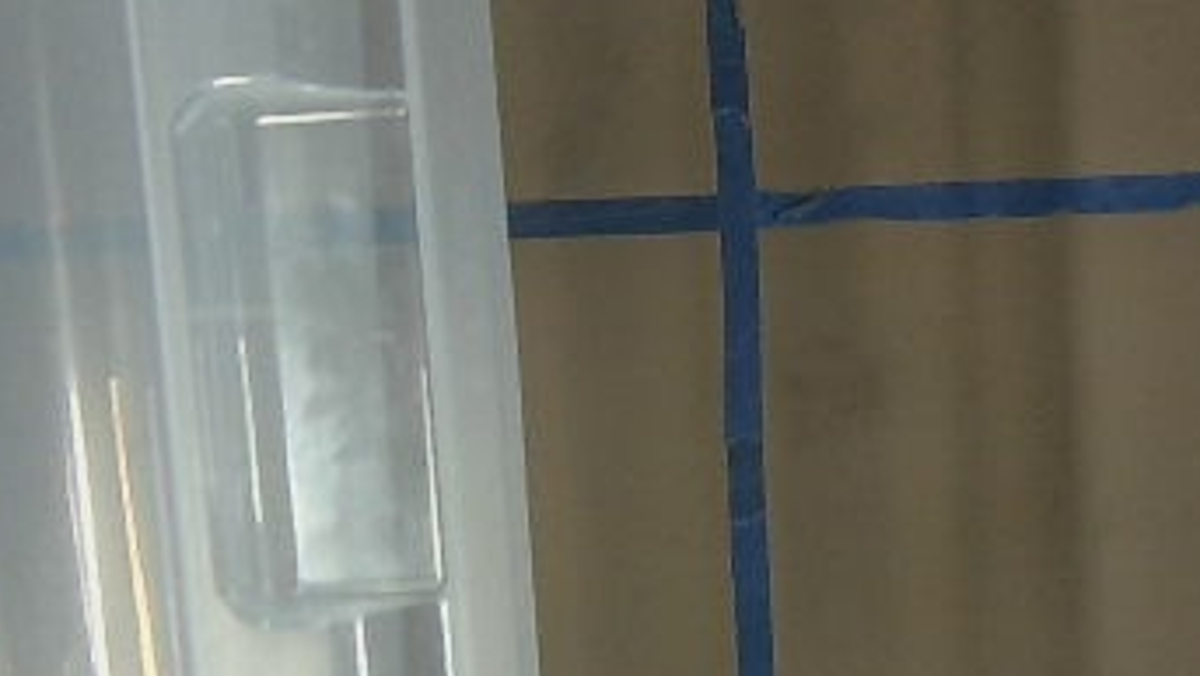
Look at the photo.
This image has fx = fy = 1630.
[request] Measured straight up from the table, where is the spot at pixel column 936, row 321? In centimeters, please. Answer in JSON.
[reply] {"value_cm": 0.0}
